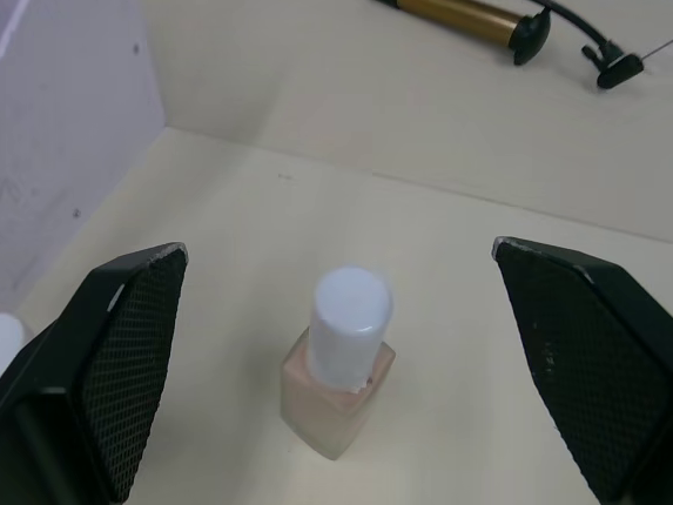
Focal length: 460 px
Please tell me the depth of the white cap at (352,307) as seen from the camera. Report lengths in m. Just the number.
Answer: 0.133
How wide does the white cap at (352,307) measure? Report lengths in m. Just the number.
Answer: 0.022
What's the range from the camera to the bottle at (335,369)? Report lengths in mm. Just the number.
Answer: 149
